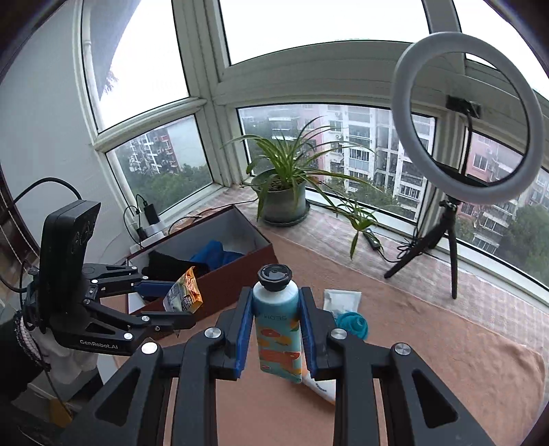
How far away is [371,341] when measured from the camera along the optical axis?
307mm

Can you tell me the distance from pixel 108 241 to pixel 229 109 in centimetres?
59.8

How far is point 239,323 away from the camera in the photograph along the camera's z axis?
8.6 centimetres

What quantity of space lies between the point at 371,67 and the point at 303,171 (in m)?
0.312

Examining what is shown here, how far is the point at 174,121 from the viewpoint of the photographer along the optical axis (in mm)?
602

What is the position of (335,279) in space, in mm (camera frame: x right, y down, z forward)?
(124, 84, 421)

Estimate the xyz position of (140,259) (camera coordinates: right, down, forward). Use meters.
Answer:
(-0.327, 0.052, 0.440)

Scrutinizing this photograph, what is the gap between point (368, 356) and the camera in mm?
62

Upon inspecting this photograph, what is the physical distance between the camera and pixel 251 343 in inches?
13.45

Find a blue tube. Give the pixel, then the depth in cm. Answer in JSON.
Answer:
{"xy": [278, 326], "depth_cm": 11.4}

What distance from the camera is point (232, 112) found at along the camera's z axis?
648 mm

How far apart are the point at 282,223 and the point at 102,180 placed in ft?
1.801

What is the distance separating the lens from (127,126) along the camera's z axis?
451 millimetres

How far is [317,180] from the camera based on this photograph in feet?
1.583

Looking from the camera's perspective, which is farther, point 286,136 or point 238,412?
point 286,136

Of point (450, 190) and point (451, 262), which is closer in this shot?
point (450, 190)

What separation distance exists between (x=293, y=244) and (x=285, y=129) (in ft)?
1.164

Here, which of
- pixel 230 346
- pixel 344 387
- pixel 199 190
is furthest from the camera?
pixel 199 190
